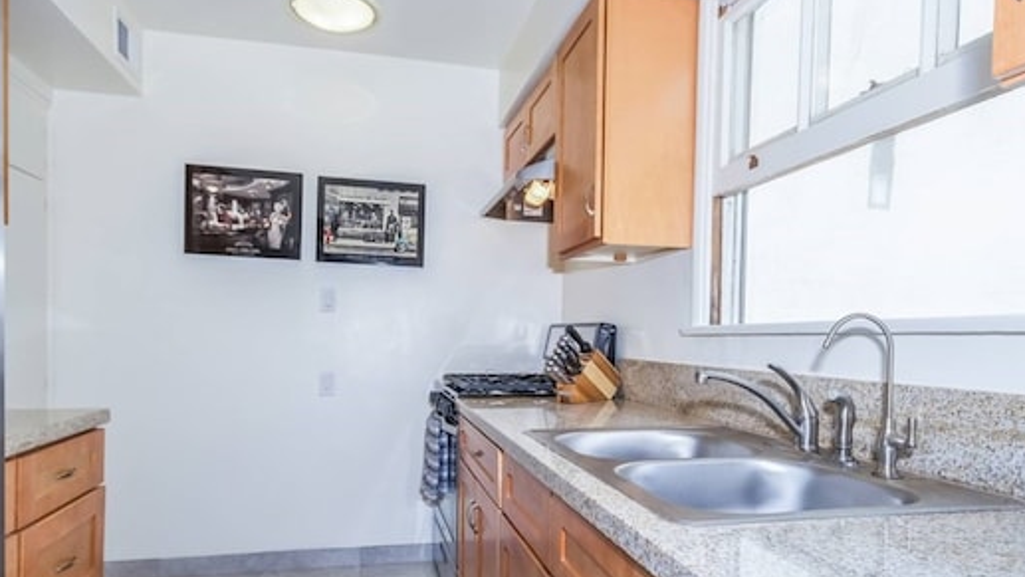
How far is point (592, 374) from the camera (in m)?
2.141
